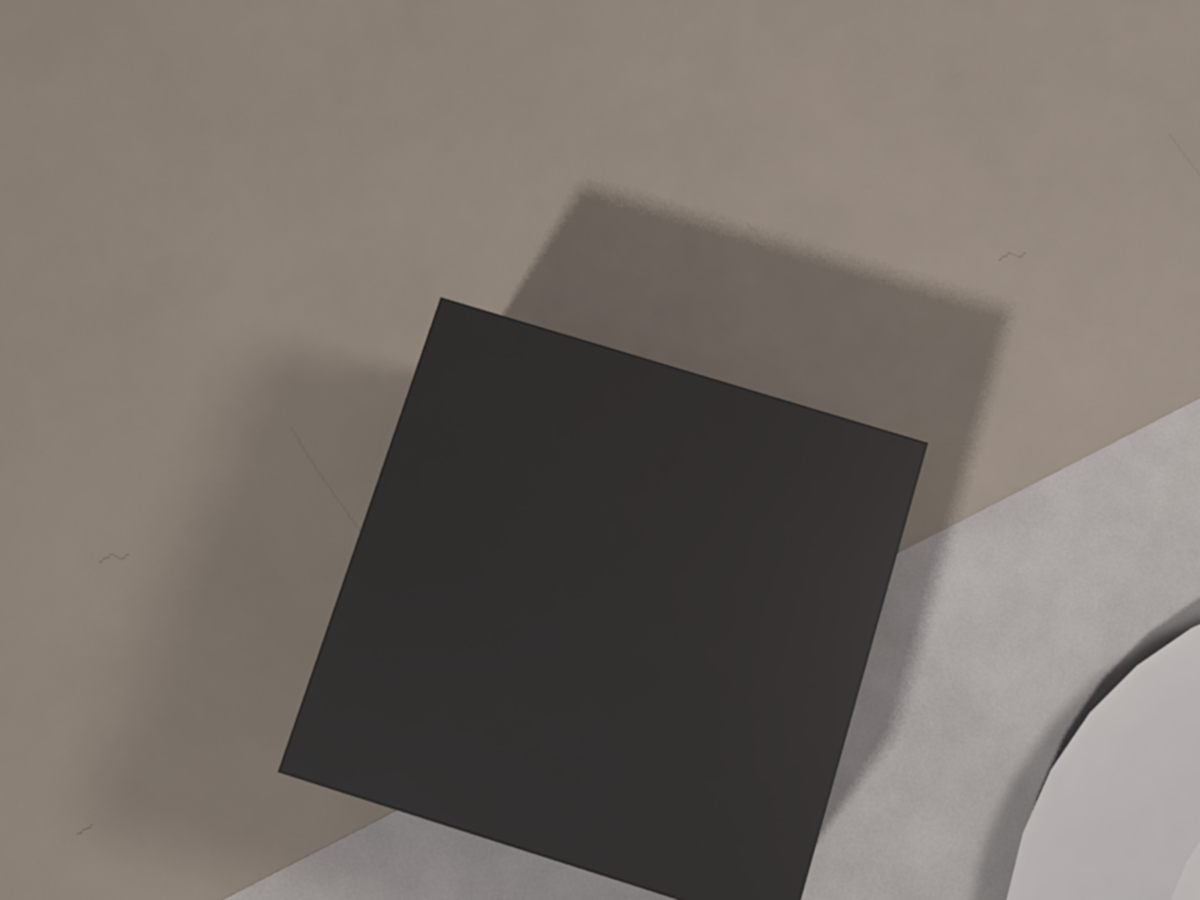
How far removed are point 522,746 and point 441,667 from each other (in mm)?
29

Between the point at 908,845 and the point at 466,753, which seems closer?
the point at 466,753

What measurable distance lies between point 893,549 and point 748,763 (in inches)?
2.66

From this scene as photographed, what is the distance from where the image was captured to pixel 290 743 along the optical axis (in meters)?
0.458

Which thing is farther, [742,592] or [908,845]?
[908,845]

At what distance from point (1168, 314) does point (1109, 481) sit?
0.059 m

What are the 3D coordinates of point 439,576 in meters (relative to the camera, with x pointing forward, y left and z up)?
(0.467, 0.042, -0.033)

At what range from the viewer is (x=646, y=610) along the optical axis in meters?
0.465

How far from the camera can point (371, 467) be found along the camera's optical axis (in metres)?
0.562

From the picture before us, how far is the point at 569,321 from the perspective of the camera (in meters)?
0.572

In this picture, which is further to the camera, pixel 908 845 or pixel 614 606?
pixel 908 845

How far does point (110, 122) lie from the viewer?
587mm

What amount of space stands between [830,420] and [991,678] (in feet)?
0.397

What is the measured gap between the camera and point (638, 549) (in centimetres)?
46.9

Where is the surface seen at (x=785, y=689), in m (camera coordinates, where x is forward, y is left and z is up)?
(0.461, -0.048, -0.062)

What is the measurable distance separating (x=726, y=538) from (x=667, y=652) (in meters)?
0.034

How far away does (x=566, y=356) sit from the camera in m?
0.480

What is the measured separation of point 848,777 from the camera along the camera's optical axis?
0.541 metres

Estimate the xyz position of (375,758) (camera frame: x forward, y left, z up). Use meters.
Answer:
(0.457, 0.058, -0.079)

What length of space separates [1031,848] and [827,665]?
106mm

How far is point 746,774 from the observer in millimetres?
456
